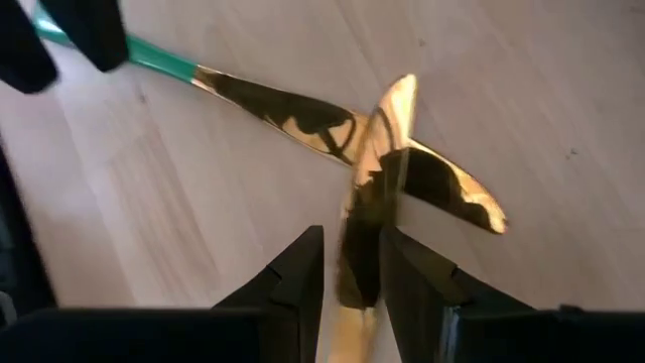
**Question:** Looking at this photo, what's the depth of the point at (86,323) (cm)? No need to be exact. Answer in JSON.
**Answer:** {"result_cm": 3}

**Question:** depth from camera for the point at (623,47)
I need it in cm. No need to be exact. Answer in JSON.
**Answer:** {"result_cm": 10}

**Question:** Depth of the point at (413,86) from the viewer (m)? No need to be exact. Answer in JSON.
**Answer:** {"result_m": 0.12}

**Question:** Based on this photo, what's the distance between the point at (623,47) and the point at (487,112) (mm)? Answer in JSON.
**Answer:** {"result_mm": 44}

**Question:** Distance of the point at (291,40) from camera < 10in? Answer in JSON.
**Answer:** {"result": true}

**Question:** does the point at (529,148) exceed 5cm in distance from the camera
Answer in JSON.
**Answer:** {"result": true}

